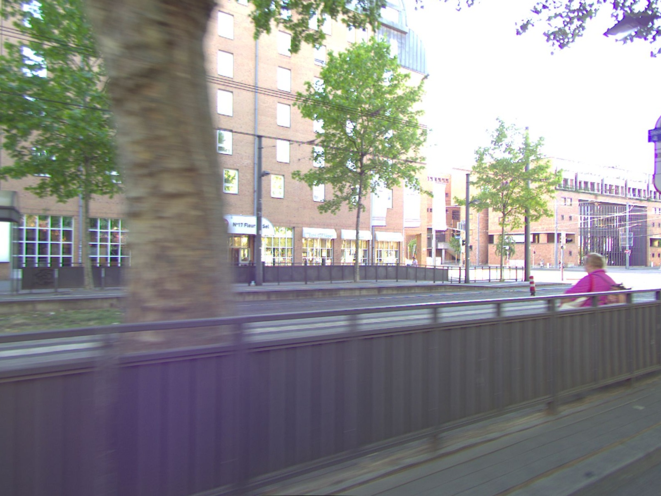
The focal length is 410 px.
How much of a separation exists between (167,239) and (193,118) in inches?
33.5

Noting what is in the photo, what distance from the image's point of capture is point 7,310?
10.2 meters

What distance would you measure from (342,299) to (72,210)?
1962 cm

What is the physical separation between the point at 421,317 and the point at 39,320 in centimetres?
863

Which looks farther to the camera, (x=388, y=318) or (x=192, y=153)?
(x=388, y=318)

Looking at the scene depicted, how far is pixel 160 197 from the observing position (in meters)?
2.77

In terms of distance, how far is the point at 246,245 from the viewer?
3052 centimetres

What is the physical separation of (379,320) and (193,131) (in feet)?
17.8

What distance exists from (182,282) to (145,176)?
29.3 inches

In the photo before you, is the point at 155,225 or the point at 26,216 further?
the point at 26,216

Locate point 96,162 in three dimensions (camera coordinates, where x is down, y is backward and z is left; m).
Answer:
(-2.87, -13.88, 8.19)

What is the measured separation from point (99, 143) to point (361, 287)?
10.7 metres

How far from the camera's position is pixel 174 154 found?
9.07 ft

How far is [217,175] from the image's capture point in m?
3.18

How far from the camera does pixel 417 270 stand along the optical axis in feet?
76.1

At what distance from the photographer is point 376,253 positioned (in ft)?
125

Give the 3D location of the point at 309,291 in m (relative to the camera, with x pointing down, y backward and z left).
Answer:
(1.58, -15.39, 0.82)

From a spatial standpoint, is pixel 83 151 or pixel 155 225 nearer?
pixel 155 225

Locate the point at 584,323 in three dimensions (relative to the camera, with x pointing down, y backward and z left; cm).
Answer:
(68, -394, -238)

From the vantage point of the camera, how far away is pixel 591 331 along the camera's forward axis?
408cm

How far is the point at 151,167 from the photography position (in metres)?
2.73

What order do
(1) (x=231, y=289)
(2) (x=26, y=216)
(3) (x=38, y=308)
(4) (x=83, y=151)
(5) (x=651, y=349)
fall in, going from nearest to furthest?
(1) (x=231, y=289) → (5) (x=651, y=349) → (3) (x=38, y=308) → (4) (x=83, y=151) → (2) (x=26, y=216)

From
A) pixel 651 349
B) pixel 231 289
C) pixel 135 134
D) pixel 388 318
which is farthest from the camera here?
pixel 388 318
